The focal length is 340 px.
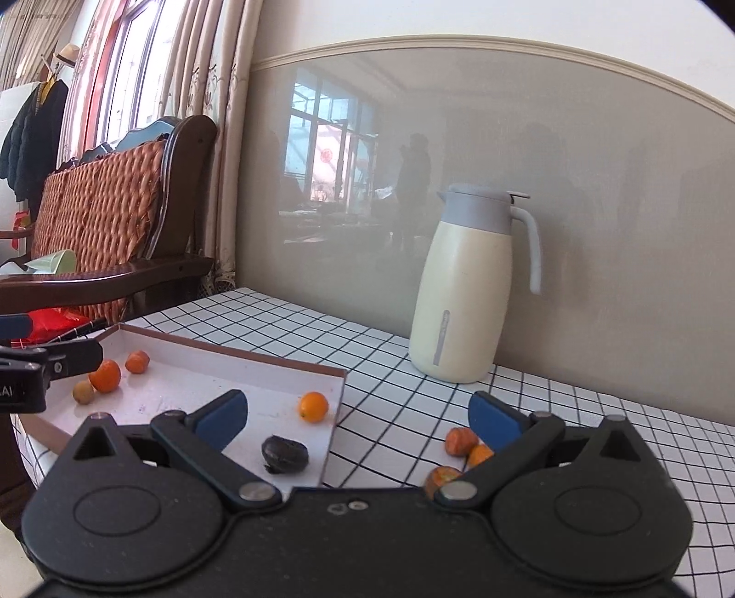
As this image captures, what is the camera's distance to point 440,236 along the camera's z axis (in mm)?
448

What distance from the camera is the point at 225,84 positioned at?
641 millimetres

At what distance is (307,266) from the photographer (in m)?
0.711

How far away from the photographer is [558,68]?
389mm

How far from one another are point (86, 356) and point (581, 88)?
0.687 meters

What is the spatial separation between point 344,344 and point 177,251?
1.498ft

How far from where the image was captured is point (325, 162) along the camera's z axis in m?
0.637

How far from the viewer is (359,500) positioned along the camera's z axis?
0.055 metres

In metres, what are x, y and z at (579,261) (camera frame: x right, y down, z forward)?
(0.352, -0.080, 0.461)

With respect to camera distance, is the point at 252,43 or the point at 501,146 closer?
the point at 501,146

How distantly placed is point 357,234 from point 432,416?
1.247ft

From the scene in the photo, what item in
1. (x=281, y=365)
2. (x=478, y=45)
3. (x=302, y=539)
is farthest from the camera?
(x=478, y=45)

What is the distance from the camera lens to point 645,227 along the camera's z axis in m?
0.391

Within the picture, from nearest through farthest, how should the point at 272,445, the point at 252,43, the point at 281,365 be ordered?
the point at 272,445 → the point at 281,365 → the point at 252,43

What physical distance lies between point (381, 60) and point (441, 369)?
0.568 m

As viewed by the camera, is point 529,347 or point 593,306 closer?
point 593,306

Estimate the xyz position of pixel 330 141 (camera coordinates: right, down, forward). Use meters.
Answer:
(-0.056, -0.336, 0.621)

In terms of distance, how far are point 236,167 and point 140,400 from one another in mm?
588

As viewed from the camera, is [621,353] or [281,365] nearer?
[281,365]

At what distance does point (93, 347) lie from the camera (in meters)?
0.150

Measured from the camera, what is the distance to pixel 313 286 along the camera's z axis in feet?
2.340

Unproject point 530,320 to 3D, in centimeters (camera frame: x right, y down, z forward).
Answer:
(28.6, 1.5, 52.1)
